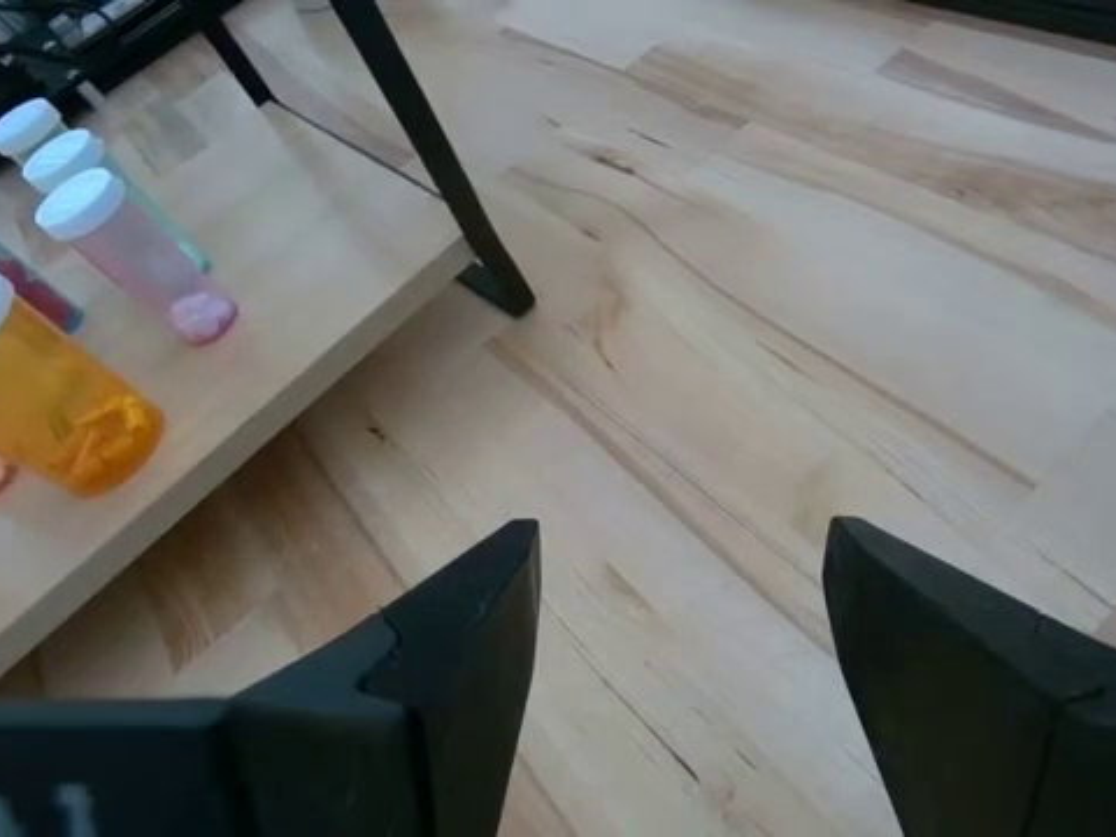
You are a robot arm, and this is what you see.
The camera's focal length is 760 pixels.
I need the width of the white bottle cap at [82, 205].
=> Approximately 2.6 centimetres
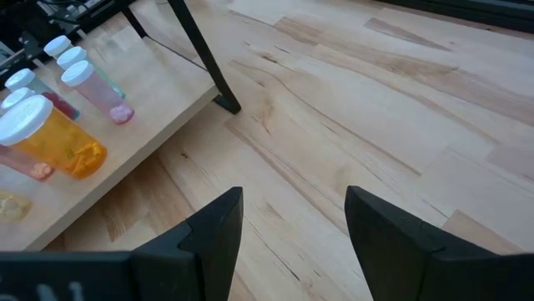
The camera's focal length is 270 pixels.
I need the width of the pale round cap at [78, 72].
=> Approximately 2.6 centimetres
